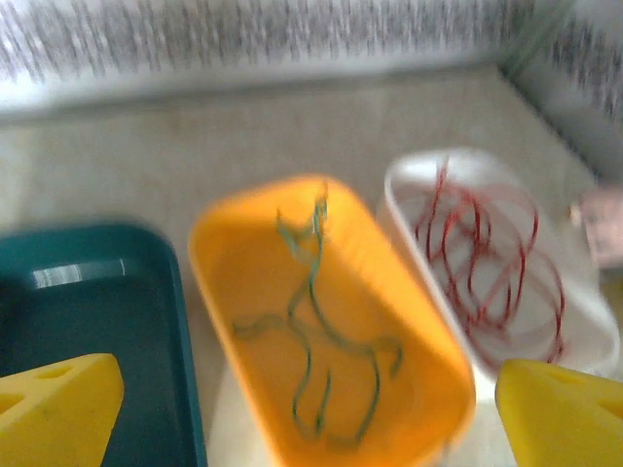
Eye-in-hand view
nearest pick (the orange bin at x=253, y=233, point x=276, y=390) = point x=276, y=390
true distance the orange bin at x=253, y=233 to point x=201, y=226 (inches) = 2.9
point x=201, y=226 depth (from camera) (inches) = 12.2
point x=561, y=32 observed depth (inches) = 24.2
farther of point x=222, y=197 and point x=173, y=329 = point x=222, y=197
